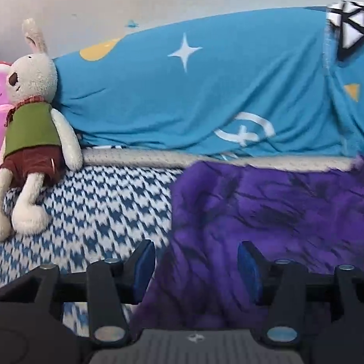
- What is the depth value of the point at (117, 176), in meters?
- Estimated at 0.388 m.
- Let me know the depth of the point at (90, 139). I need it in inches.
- 19.2 in from the camera.
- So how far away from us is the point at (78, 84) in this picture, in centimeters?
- 46.2 cm or so.
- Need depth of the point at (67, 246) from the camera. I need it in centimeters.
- I'd estimate 30.1 cm.
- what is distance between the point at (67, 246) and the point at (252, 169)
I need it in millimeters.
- About 211 mm apart.
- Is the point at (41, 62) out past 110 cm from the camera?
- No
